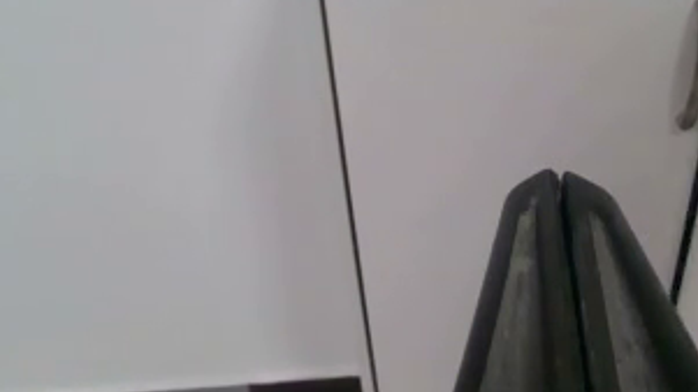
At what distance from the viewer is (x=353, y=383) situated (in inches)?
36.45

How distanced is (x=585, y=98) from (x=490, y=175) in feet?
0.25

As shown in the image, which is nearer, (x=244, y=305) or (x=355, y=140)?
(x=355, y=140)

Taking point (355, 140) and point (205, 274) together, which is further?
point (205, 274)

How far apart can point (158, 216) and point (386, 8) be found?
450 millimetres

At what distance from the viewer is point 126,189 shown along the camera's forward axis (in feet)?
2.53

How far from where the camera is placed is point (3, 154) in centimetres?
75.0

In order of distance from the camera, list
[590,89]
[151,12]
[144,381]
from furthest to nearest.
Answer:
[144,381], [151,12], [590,89]

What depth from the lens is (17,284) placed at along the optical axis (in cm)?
84.6

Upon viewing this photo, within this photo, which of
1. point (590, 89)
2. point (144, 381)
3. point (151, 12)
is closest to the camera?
point (590, 89)

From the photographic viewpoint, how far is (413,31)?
41.4 cm

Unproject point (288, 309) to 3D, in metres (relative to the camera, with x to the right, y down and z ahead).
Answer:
(-0.063, 0.128, 0.868)

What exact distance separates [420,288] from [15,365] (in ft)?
1.94

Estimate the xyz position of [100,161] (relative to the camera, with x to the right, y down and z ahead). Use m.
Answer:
(-0.222, -0.031, 0.752)

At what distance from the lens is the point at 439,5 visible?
1.327 feet

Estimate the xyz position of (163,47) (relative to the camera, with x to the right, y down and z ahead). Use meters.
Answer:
(-0.151, -0.124, 0.682)

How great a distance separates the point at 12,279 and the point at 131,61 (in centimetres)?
29.7

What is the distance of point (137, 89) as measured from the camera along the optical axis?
0.71m

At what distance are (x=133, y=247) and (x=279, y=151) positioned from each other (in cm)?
19.0

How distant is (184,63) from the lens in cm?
68.9

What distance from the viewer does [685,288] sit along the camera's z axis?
52.0cm

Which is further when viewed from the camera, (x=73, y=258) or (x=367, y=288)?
(x=73, y=258)

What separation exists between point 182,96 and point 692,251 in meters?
0.46
